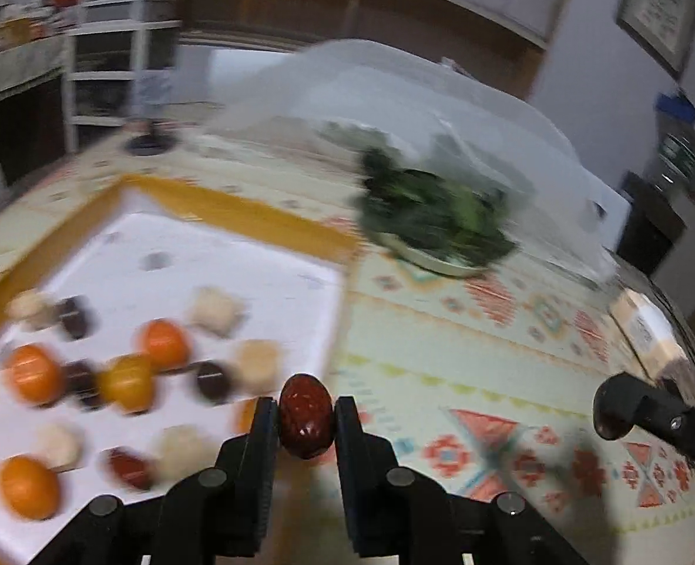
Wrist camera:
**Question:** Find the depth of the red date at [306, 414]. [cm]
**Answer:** Depth: 11.1 centimetres.

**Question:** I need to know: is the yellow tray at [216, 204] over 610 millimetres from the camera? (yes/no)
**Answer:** no

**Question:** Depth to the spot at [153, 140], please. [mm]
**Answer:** 436 millimetres, roughly.

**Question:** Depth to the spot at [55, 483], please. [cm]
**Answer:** Around 11.4 centimetres.

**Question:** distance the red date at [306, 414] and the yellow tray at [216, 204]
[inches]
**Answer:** Looks like 9.5 inches.

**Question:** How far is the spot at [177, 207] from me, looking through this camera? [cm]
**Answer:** Close to 30.1 centimetres.

